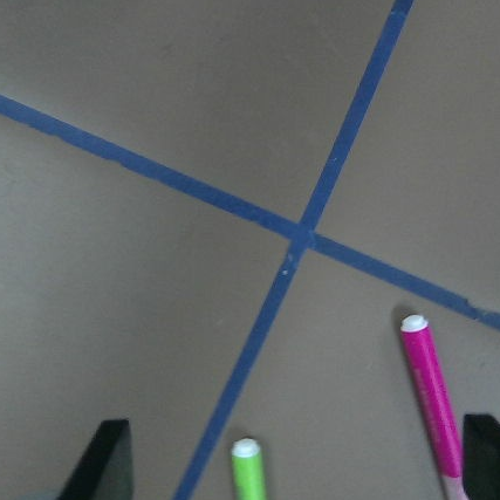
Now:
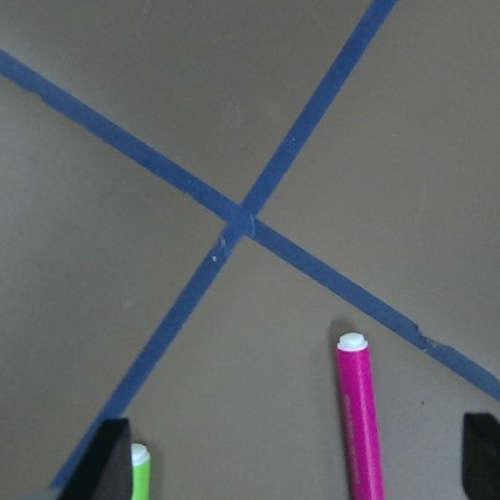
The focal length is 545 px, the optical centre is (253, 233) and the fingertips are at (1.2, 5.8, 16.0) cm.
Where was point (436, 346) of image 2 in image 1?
[486, 314]
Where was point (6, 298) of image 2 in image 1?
[117, 335]
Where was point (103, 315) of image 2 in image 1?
[199, 336]
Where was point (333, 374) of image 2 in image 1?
[402, 352]
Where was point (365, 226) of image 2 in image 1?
[408, 223]
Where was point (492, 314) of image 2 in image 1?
out of view
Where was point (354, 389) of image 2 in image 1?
[422, 362]
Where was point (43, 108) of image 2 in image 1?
[124, 172]
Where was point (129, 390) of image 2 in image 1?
[231, 395]
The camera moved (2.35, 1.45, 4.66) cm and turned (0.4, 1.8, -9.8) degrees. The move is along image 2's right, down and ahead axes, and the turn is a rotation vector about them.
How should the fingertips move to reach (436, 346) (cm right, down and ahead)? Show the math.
In image 1: (486, 314)
Lens distortion: small
Without the rotation = (486, 314) rotated by (-0.4, -1.8, 9.8) degrees = (449, 353)
Parallax in x = 449 − 436 = 13 px
Pixels from centre = 449 − 253 = 196 px
Depth = (focal length × move right − pixels from centre × move ahead) / parallax = (545 × 2.35 − 196 × 4.66) / 13 = (1280.75 − 913.36) / 13 = 367.39 / 13 = 28.3 cm
Right of the camera = (x − centre x) × depth / focal length = (436 − 253) × 28.3 / 545 = 9.5 cm
Down from the camera = (y − centre y) × depth / focal length = (346 − 233) × 28.3 / 545 = 5.9 cm
From the fingertips = (right, down, depth) − fingertips = (9.5, 5.9, 28.3) − (1.2, 5.8, 16.0) = (8.3, 0.1, 12.3) cm
Between the fingers? no
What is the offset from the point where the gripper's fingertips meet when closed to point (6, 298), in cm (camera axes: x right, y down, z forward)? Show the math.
In image 1: (117, 335)
Lens distortion: small
Without the rotation = (117, 335) rotated by (-0.4, -1.8, 9.8) degrees = (83, 313)
Parallax in x = 83 − 6 = 77 px
Pixels from centre = 83 − 253 = -170 px
Depth = (focal length × move right − pixels from centre × move ahead) / parallax = (545 × 2.35 − (-170) × 4.66) / 77 = (1280.75 − (-792.2)) / 77 = 2072.95 / 77 = 26.9 cm
Right of the camera = (x − centre x) × depth / focal length = (6 − 253) × 26.9 / 545 = -12.2 cm
Down from the camera = (y − centre y) × depth / focal length = (298 − 233) × 26.9 / 545 = 3.2 cm
From the fingertips = (right, down, depth) − fingertips = (-12.2, 3.2, 26.9) − (1.2, 5.8, 16.0) = (-13.4, -2.6, 10.9) cm
Between the fingers? no
